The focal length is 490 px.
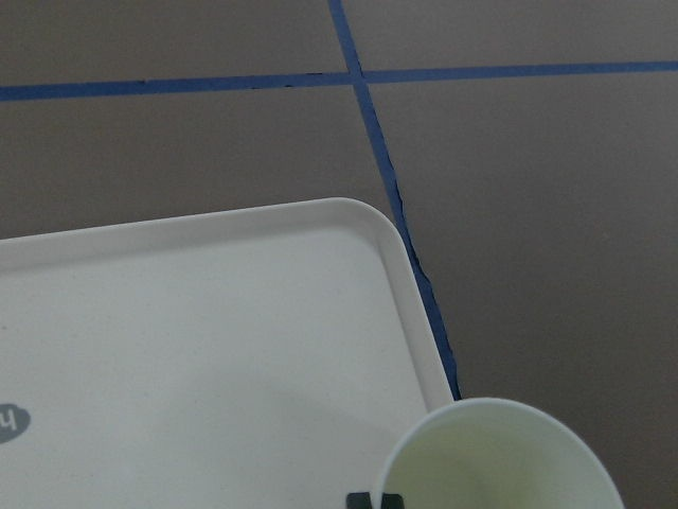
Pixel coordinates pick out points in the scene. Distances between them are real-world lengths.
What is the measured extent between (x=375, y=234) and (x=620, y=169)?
7.86 inches

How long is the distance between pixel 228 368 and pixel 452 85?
0.243 meters

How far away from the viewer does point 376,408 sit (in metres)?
0.247

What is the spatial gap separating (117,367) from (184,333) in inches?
1.31

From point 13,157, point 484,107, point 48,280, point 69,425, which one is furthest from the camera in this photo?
point 484,107

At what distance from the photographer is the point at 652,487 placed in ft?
0.877

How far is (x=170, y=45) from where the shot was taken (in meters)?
0.303

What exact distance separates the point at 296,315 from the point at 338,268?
36 mm

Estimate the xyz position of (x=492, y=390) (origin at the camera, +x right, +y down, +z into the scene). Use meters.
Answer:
(0.083, 0.072, 0.267)

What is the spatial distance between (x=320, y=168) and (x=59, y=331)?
162mm

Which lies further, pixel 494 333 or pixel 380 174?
pixel 380 174

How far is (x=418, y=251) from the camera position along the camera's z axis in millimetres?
289

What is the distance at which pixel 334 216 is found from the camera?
0.279 m

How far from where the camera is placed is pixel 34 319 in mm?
227

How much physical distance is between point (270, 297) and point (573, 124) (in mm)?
257

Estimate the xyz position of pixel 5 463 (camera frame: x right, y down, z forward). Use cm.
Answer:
(-13.9, 8.6, 20.4)

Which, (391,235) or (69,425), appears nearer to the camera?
(69,425)

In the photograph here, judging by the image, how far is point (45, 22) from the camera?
28.9 cm

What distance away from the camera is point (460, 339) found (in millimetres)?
274

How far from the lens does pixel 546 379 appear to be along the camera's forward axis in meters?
0.277

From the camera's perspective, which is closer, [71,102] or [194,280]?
[194,280]

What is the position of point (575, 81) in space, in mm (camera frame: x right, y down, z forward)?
(180, -134, 375)

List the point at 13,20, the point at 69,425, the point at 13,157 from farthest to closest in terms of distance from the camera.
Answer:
the point at 13,20 → the point at 13,157 → the point at 69,425
